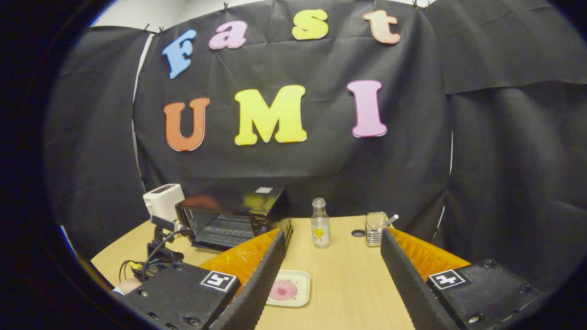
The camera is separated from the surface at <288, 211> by 0.706 metres.
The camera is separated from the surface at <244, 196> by 0.658 metres.
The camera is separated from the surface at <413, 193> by 0.833 metres.
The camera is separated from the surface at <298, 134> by 0.890 metres.
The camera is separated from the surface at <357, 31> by 0.738 metres.
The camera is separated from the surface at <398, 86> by 0.753 metres.
